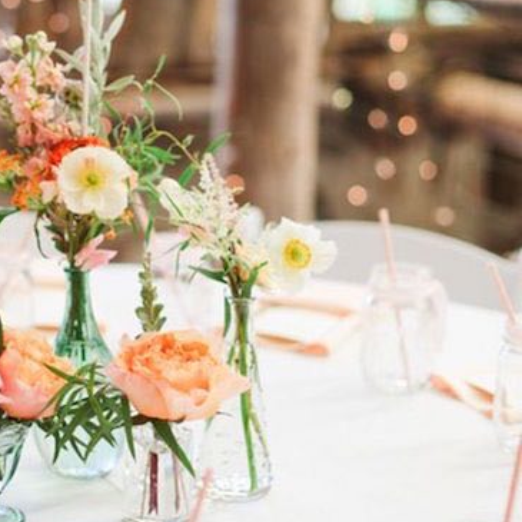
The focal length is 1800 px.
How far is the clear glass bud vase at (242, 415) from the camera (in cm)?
162.3
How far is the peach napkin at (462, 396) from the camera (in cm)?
196.9
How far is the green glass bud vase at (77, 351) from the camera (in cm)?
172.8
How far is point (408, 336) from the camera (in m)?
1.962
